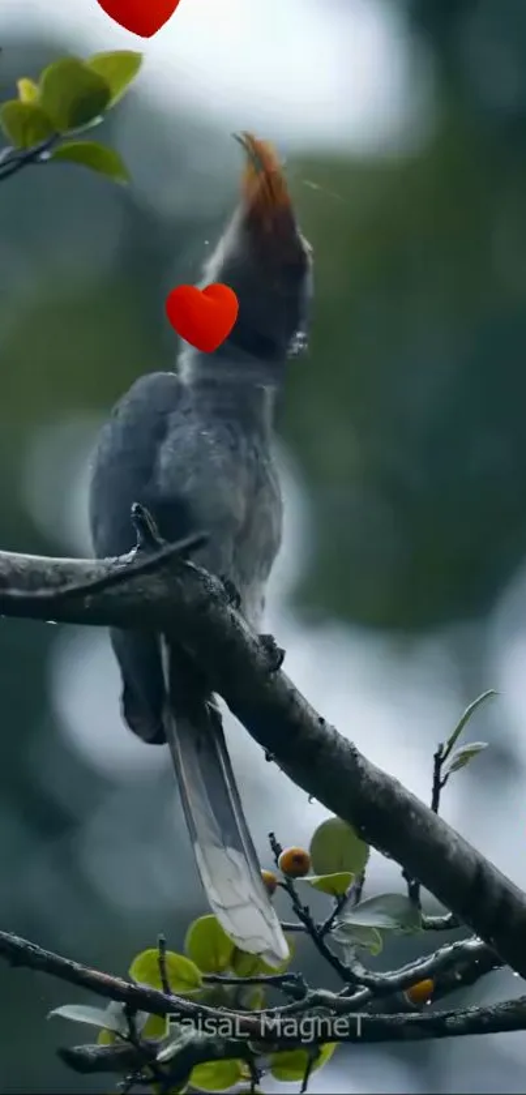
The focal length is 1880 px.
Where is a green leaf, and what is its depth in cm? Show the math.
Pixel: (384, 914)
Edge pixels: (338, 919), (420, 912)
Span in the image = sqrt((420 - 338)^2 + (919 - 912)^2) = 82 px
True span ≈ 4.1 cm
Depth = focal length * true span / span in the image = 1880 * 4.1 / 82 = 94.0 cm
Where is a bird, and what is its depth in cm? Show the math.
Pixel: (226, 499)
Edge pixels: (219, 923), (246, 133)
Span in the image = sqrt((246 - 219)^2 + (923 - 133)^2) = 790 px
True span ≈ 48.9 cm
Depth = focal length * true span / span in the image = 1880 * 48.9 / 790 = 116.4 cm
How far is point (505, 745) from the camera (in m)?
1.125
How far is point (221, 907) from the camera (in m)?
0.934
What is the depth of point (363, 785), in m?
0.939
